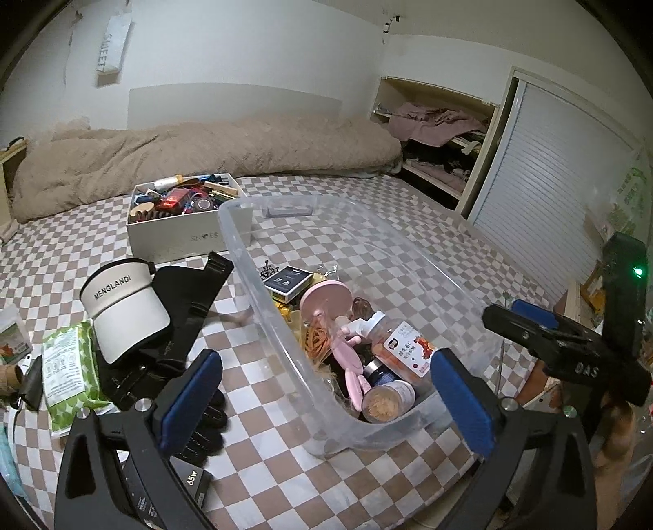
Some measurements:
Estimate how far from the lens the pink hand fan at pixel (324, 297) is.
A. 1.42 m B. 0.78 m C. 0.43 m
Answer: C.
Which one's nearer, the dark box at pixel (287, 279) or the beige duvet at pixel (203, 150)?
A. the beige duvet B. the dark box
Answer: B.
the white MENGLANDI visor at pixel (122, 306) or the spot at (155, 166) nearer to camera
A. the white MENGLANDI visor at pixel (122, 306) B. the spot at (155, 166)
Answer: A.
At what distance from the camera does the spot at (422, 391) appear?
A. 0.42 m B. 0.21 m C. 0.61 m D. 0.29 m
Answer: D.
Find the depth of the fruit-label bottle at pixel (408, 347).
A. 0.80 m B. 0.19 m C. 0.50 m D. 0.31 m
Answer: D.
Need to know if the spot at (438, 164) is further from the camera than the white shoebox at pixel (179, 239).
A. Yes B. No
Answer: A.
How far does the camera sit from the toothpick jar at pixel (388, 401)?
A. 0.78 m B. 0.44 m C. 1.39 m D. 0.25 m
Answer: D.
From where the camera stands, is the spot at (328, 221) or the spot at (165, 102) closer?
A. the spot at (165, 102) B. the spot at (328, 221)
Answer: B.
